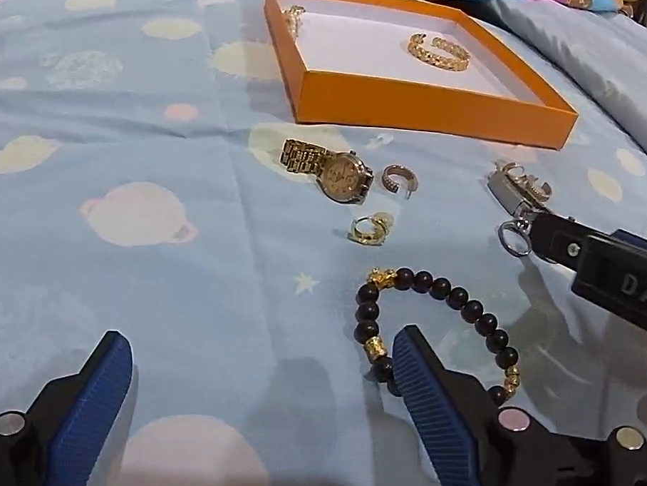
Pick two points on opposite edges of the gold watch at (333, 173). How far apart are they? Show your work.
Physical span ≈ 4.4 cm
Edges: (283, 164), (371, 181)
Span in pixels = √((371 - 283)² + (181 - 164)²) = 90 px
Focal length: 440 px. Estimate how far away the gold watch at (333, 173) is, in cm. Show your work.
Distance = focal length × physical span / span in pixels = 440 × 4.4 / 90 = 21.5 cm
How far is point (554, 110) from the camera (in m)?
0.24
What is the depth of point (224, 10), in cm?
36.5
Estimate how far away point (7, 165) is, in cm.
19.7
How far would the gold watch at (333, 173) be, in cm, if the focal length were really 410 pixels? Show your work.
Distance = focal length × physical span / span in pixels = 410 × 4.4 / 90 = 20.0 cm
